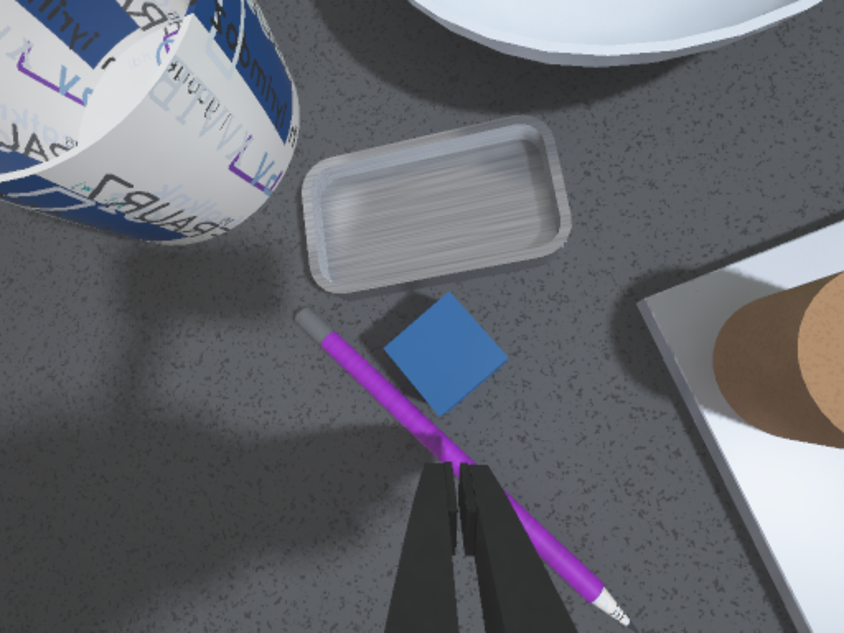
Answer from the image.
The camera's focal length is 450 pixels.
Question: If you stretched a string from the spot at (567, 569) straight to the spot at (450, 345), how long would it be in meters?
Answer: about 0.077 m

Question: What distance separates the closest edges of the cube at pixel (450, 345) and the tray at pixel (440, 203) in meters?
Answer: about 0.009 m

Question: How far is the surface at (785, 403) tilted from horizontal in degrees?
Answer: about 90°

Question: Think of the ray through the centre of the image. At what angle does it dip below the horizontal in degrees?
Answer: about 77°

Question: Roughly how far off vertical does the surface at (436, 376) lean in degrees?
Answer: about 90°

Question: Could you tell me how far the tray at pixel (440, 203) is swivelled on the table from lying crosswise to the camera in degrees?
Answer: about 9°

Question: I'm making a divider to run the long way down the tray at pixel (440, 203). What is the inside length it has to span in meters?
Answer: about 0.084 m

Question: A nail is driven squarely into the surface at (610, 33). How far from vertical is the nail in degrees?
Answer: about 29°

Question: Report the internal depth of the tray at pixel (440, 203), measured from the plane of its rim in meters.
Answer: about 0.010 m

